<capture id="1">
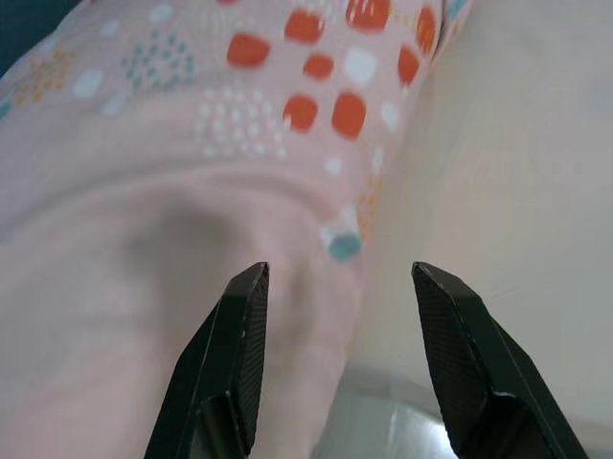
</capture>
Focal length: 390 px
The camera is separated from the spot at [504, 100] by 39.8 cm.
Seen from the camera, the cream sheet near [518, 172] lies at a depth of 36.8 cm.
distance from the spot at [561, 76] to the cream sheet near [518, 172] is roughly 12.8 cm
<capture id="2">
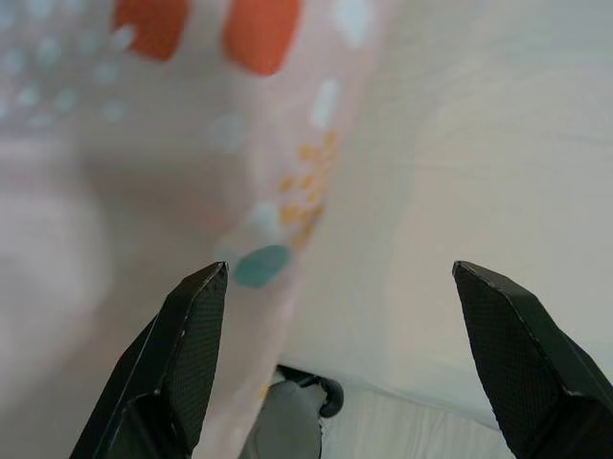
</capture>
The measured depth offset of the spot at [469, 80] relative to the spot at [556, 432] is 18.2 cm.
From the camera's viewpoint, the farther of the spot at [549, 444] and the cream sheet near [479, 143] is the cream sheet near [479, 143].
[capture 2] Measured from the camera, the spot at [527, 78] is 25.3 cm away.
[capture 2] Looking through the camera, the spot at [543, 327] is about 7.6 cm away.
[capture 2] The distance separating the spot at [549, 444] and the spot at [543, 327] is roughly 2.1 cm.
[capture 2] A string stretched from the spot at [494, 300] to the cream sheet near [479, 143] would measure 18.9 cm.
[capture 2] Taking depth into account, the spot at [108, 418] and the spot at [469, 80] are 26.5 cm apart.
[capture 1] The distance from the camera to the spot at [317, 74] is 27.1 cm.
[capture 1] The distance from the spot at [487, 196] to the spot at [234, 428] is 34.6 cm.
